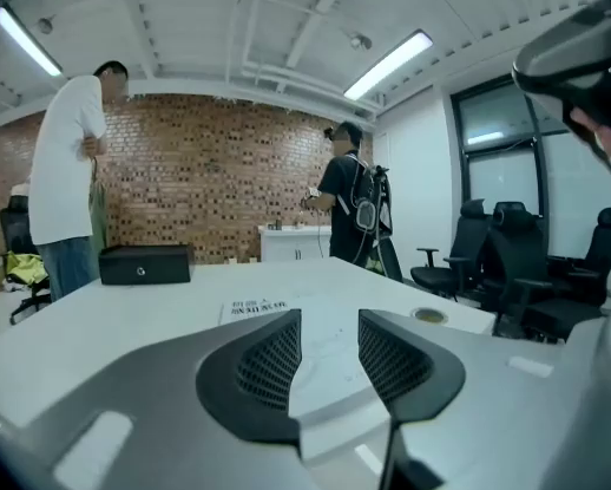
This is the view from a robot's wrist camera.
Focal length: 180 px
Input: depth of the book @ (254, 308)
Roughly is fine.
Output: 0.3 m
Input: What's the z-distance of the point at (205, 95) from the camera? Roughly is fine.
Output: 1.6 m
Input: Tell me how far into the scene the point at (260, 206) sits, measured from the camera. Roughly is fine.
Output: 2.1 m
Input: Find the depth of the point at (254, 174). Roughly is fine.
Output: 2.0 m
